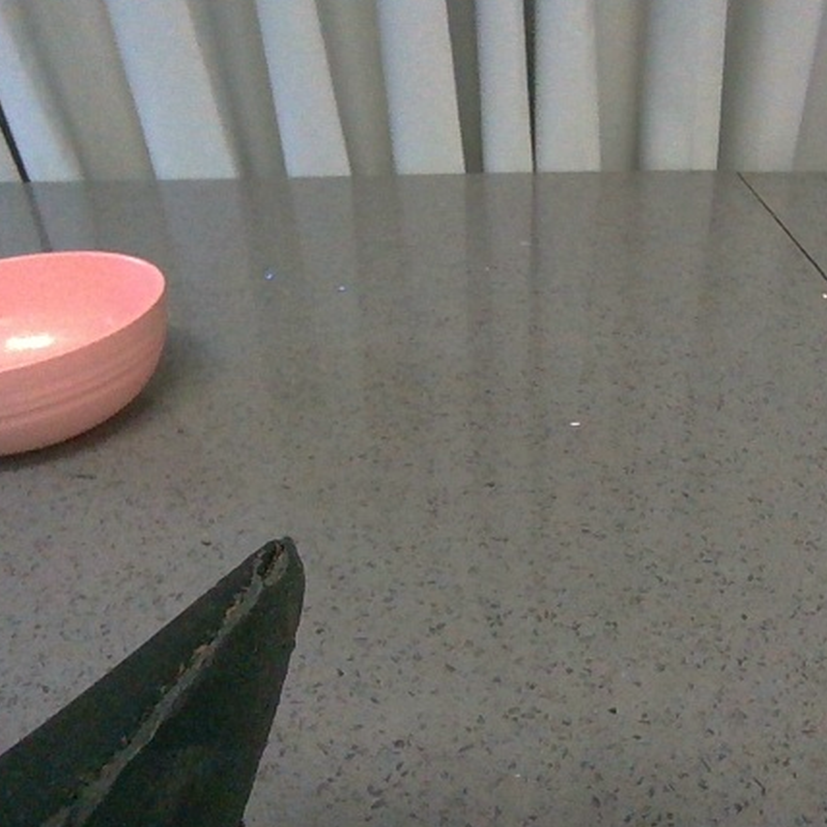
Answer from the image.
(1) Distance of the bowl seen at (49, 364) from the lens (mm)?
Solution: 280 mm, roughly.
(2) Identify whether the bowl is left or right of the gripper in the image.
Solution: Should be left.
